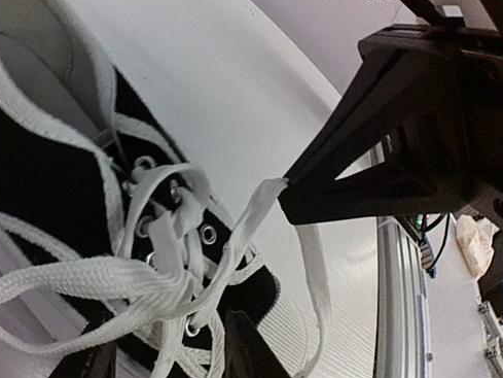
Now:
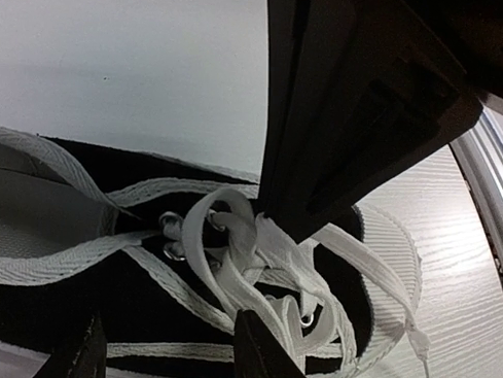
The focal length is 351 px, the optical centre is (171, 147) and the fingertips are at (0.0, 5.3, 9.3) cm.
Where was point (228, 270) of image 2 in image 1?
[163, 225]
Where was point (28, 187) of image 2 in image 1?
[50, 88]
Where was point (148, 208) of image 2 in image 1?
[136, 147]
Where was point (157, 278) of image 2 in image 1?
[106, 192]
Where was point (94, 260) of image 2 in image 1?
[74, 142]
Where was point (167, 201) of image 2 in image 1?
[152, 149]
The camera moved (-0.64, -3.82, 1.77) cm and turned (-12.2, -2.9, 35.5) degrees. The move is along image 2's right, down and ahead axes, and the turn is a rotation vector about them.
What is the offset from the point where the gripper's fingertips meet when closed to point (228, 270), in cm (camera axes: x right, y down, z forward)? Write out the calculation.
Match in image 1: (163, 225)
Lens distortion: small
With the camera's turn undone = (163, 225) rotated by (12.2, 2.9, -35.5) degrees = (203, 139)
Shift in y = 139 - 270 = -131 px
Pixels from centre = 139 - 147 = -8 px
Depth = (focal length * move down - pixels from centre * move ahead) / shift = (351 * (-3.82) - (-8) * 1.77) / (-131) = (-1340.82 - (-14.16)) / (-131) = -1326.66 / (-131) = 10.1 cm
Right of the camera = (x - centre x) * depth / focal length = (228 - 171) * 10.1 / 351 = 1.6 cm
Down from the camera = (y - centre y) * depth / focal length = (270 - 147) * 10.1 / 351 = 3.5 cm
Offset = (right, down, depth) - fingertips = (1.6, 3.5, 10.1) - (0.0, 5.3, 9.3) = (1.6, -1.8, 0.8) cm
Would closing now pinch that exact spot? maybe
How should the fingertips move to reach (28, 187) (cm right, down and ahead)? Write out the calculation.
Match in image 1: (50, 88)
Lens distortion: small
With the camera's turn undone = (50, 88) rotated by (12.2, 2.9, -35.5) degrees = (30, 94)
Shift in y = 94 - 187 = -93 px
Pixels from centre = 94 - 147 = -53 px
Depth = (focal length * move down - pixels from centre * move ahead) / shift = (351 * (-3.82) - (-53) * 1.77) / (-93) = (-1340.82 - (-93.81)) / (-93) = -1247.01 / (-93) = 13.4 cm
Right of the camera: about -5.8 cm
Down from the camera: about 1.6 cm
Offset = (right, down, depth) - fingertips = (-5.8, 1.6, 13.4) - (0.0, 5.3, 9.3) = (-5.8, -3.7, 4.1) cm
Would closing now pinch that exact spot? no
